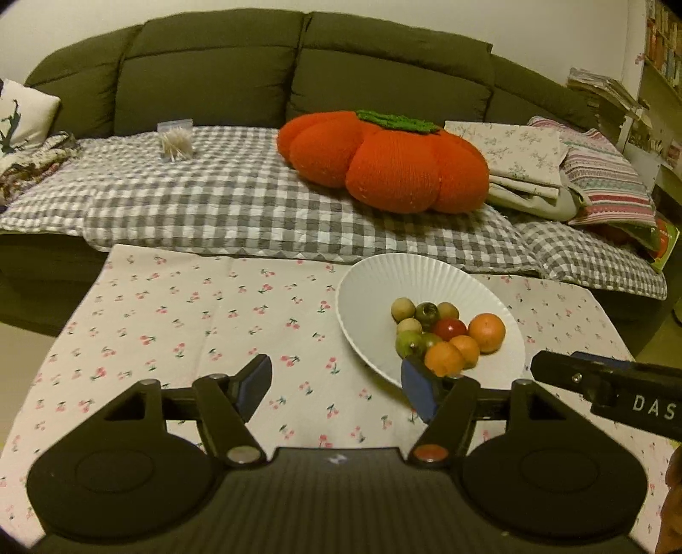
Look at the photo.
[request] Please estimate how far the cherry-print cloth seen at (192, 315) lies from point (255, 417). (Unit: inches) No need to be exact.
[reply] 5
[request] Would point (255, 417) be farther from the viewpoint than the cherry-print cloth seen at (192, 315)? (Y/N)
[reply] N.
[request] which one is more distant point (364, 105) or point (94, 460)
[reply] point (364, 105)
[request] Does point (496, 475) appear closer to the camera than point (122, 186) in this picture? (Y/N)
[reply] Y.
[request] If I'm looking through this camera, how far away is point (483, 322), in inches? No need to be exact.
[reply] 12
